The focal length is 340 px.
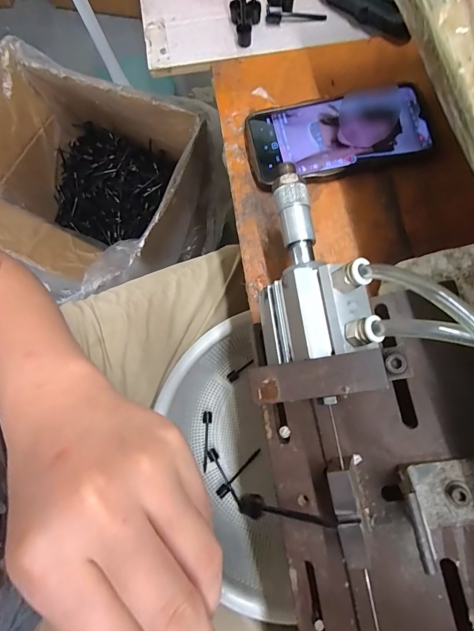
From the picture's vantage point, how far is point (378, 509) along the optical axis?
0.713 feet

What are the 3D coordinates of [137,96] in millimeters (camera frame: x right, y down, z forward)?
(-190, -427, 640)

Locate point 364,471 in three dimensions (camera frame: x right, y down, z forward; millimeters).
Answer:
(84, 100, 222)

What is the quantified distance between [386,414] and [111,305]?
352mm

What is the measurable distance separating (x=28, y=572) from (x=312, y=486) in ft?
0.553

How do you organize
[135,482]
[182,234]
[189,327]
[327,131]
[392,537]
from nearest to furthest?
[135,482], [392,537], [327,131], [189,327], [182,234]

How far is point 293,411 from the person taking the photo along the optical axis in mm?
243

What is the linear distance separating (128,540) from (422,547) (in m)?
0.137

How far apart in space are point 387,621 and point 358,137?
0.352 m

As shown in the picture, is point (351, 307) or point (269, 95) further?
point (269, 95)

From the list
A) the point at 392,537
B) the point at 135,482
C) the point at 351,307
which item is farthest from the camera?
the point at 392,537

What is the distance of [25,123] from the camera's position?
0.788 meters

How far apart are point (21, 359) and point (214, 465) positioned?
1.352 feet

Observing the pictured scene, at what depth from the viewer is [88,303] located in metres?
0.456

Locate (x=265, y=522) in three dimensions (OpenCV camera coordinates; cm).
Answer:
(4.3, 28.7, 49.4)

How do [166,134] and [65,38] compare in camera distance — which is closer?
[166,134]

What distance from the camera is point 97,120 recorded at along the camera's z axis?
0.872m

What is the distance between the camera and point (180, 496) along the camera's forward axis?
5.43 inches

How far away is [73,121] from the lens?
892 millimetres

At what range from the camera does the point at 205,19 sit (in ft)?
1.123

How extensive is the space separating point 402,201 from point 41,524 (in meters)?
0.321

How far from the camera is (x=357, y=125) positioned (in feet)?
0.946
